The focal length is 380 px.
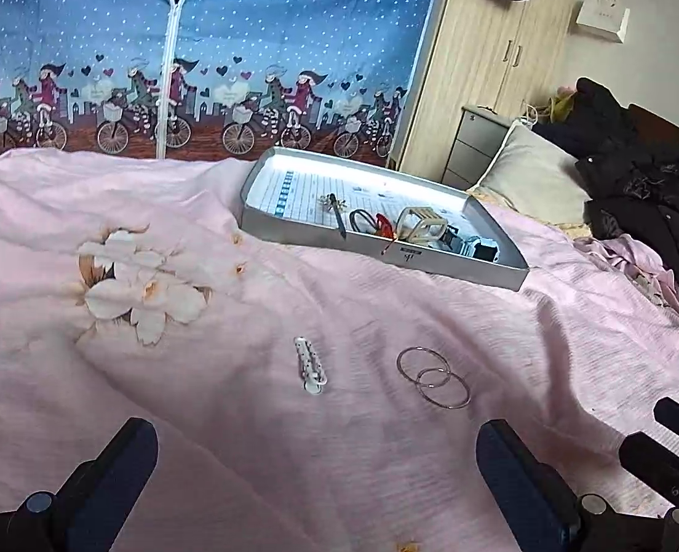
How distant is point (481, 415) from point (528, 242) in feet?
1.336

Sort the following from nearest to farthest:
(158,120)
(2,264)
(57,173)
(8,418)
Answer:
(8,418)
(2,264)
(57,173)
(158,120)

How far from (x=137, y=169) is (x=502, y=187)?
0.850 meters

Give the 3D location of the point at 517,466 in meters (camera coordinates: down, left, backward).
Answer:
(0.046, -0.046, -0.078)

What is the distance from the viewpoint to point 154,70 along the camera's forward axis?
0.807m

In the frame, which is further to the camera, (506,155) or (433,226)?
(506,155)

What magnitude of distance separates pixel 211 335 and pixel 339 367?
0.317ft

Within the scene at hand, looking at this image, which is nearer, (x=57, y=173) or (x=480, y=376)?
(x=480, y=376)

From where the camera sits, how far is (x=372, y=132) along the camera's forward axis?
121.5 centimetres

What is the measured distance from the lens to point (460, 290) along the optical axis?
40.6 centimetres

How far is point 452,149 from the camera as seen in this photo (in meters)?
1.395

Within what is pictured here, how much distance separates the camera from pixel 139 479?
79mm

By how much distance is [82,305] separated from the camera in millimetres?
231

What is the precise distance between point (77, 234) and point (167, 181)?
164 mm

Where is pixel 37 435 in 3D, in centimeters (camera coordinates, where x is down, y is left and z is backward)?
(8.1, 16.0, -13.9)

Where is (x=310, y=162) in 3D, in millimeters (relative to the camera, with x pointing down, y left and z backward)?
(-183, 44, -589)

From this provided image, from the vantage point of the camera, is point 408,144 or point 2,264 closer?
point 2,264

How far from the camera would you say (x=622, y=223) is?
2.380 ft

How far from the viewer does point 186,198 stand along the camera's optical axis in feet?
1.346

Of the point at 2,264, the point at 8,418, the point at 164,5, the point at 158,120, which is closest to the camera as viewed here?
the point at 8,418

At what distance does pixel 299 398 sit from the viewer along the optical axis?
23.2 centimetres

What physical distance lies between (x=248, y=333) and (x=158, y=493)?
14.4cm

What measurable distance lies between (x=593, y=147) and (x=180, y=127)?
115.1cm
